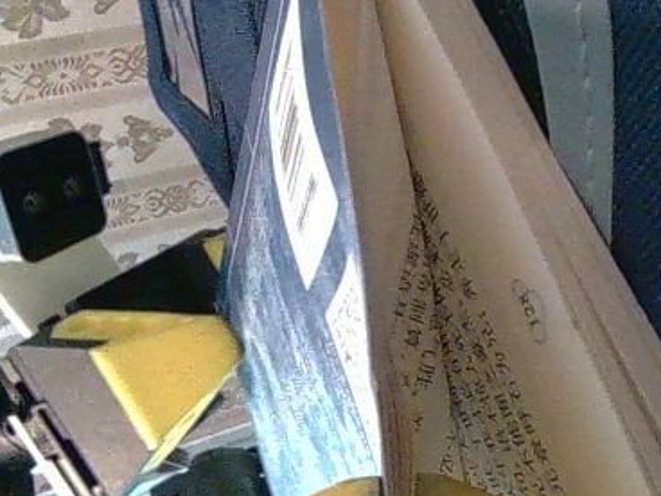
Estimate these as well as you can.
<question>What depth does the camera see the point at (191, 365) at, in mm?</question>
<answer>212 millimeters</answer>
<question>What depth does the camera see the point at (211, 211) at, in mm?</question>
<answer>738 millimeters</answer>
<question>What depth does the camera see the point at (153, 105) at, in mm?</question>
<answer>662 millimeters</answer>
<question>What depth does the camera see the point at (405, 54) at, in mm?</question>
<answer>87 millimeters</answer>
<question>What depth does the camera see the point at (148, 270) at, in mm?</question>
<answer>294 millimeters</answer>
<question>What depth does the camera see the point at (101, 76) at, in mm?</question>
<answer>634 millimeters</answer>
